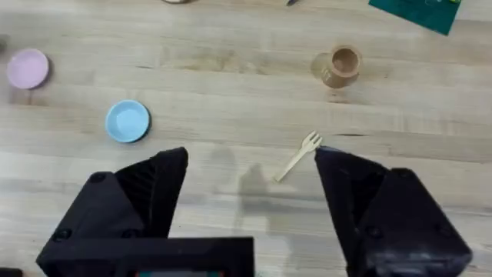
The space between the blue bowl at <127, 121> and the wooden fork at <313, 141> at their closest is 0.244 m.
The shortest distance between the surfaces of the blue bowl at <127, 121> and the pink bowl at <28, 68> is 0.144 m.
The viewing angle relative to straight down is 9°.
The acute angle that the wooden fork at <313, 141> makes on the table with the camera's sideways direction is 44°.
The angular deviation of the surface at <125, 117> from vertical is 89°.
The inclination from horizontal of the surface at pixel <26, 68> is 1°.
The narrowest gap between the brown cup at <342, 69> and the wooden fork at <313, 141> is 0.084 m.
